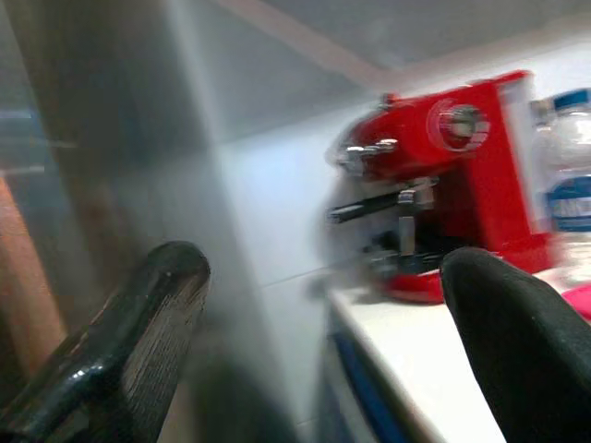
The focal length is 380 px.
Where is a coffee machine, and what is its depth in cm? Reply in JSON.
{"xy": [452, 149], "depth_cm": 49.5}
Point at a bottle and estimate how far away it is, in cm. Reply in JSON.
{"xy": [569, 149], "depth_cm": 30.2}
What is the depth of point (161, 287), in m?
0.072
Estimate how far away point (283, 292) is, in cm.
70.6
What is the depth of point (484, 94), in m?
0.486
